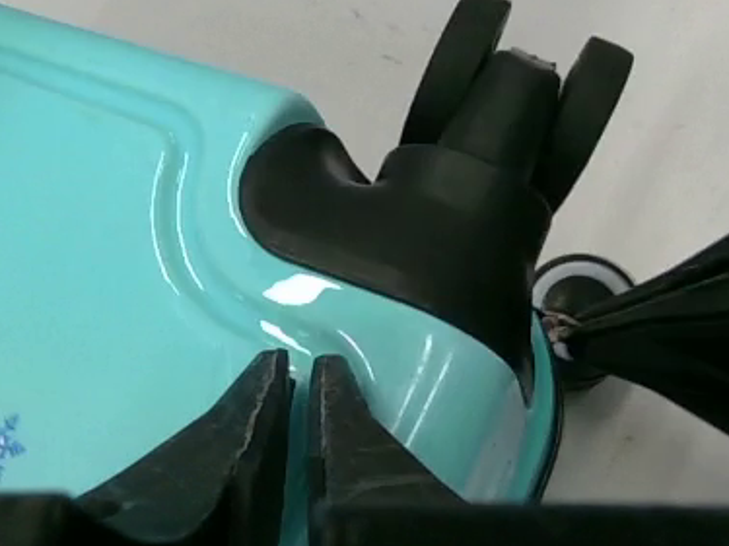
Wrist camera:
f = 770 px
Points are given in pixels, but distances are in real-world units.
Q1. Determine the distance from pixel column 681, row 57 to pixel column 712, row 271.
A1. 24.7 cm

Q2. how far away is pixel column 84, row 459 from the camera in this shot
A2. 14.9 cm

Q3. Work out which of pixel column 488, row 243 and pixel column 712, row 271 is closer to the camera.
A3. pixel column 488, row 243

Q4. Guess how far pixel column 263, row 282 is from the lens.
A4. 15.8 cm

